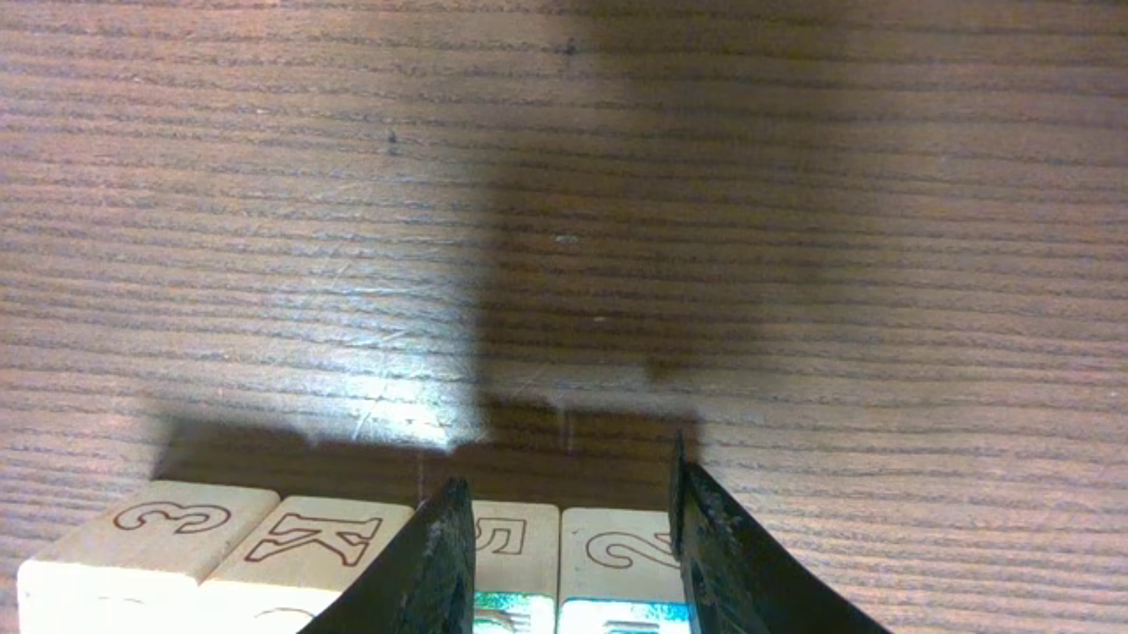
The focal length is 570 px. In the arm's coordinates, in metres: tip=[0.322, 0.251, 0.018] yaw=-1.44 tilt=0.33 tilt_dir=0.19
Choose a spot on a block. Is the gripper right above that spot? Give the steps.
Block: pixel (111, 582)
Going straight down, the gripper lands at: (561, 464)
Offset right in the image ≈ -0.076 m
Offset up in the image ≈ -0.011 m
Image right, in the arm's axes = (cos(yaw), sin(yaw)) = (cos(-1.44), sin(-1.44)) = (0.130, -0.991)
Image up, in the arm's axes = (-sin(yaw), cos(yaw)) = (0.991, 0.130)
Move = offset right × image right + offset up × image up = -0.076 × (0.130, -0.991) + (-0.011) × (0.991, 0.130) = (-0.021, 0.074) m
Goal = tip + move = (0.322, 0.251) + (-0.021, 0.074) = (0.301, 0.325) m
Length of the move = √((-0.021)² + 0.074²) = 0.077 m
Lined up (within 0.02 m)? 0.077 ≥ 0.02, so no
